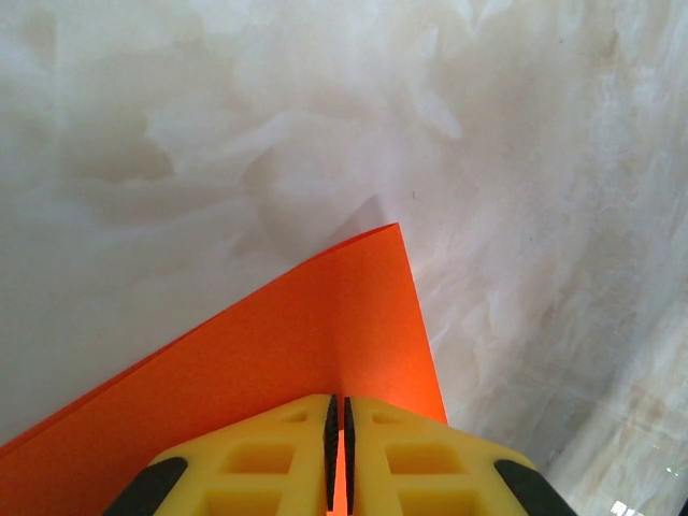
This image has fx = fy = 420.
Input: Work out where to send the fingers, relative to themselves, to reach the orange paper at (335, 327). A rough figure will do.
Output: left 1 millimetre / up 20 millimetres / forward 6 millimetres
